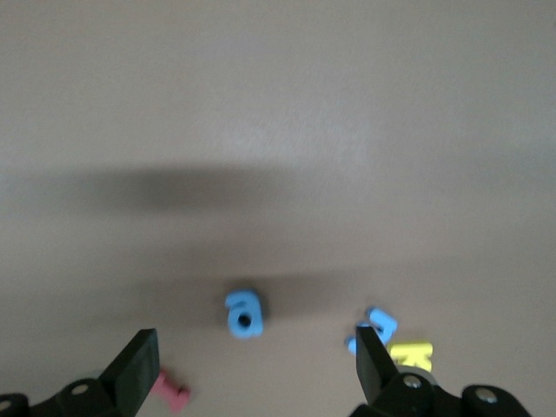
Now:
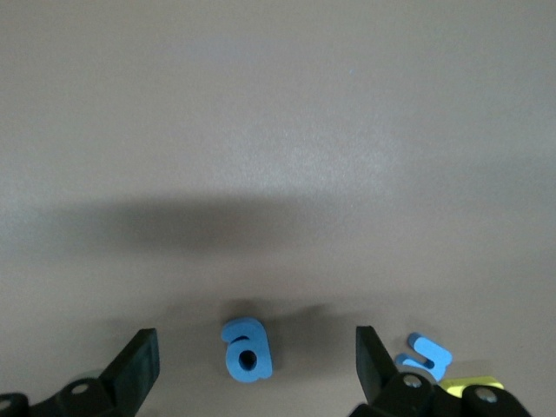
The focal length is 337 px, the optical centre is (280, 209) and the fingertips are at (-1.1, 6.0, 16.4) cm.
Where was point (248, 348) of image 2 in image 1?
[244, 313]
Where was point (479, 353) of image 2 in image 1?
[419, 323]
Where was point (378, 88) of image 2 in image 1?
[359, 86]
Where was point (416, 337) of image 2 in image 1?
[373, 306]
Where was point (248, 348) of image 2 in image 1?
[244, 313]
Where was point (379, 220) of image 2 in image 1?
[354, 196]
